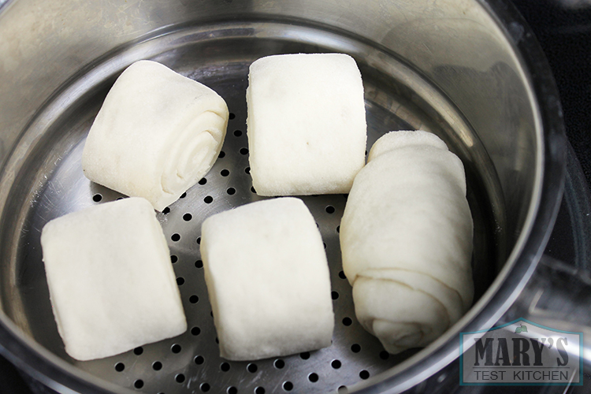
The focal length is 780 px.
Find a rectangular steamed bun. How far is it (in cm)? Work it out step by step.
Position in the image: (110, 280)
Opposite edges: (94, 206), (126, 351)
Span in the image = sqrt((126 - 94)^2 + (351 - 206)^2) = 148 px
True span: about 5.8 cm
Distance = focal length * true span / span in the image = 780 * 5.8 / 148 = 30.6 cm
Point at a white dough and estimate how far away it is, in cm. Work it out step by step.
Position in the image: (408, 241)
Opposite edges: (407, 348), (410, 132)
Span in the image = sqrt((410 - 407)^2 + (348 - 132)^2) = 216 px
True span: about 8.6 cm
Distance = focal length * true span / span in the image = 780 * 8.6 / 216 = 31.1 cm
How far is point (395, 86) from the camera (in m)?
0.392
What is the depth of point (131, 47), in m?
0.393
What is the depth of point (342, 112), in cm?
33.9
